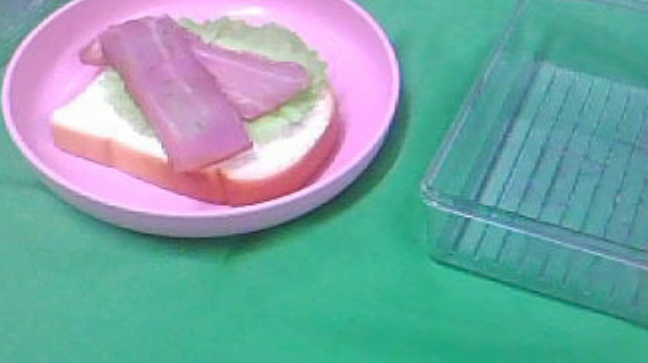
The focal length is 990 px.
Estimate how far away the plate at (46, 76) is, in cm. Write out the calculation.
Actual size ≈ 20.2 cm
Opposite edges: (2, 100), (397, 100)
Size in pixels = 397 − 2 = 395 px
Distance = focal length × actual size / size in pixels = 990 × 20.2 / 395 = 50.6 cm
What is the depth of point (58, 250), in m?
0.479
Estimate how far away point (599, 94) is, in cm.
56.2
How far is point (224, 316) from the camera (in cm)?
45.3
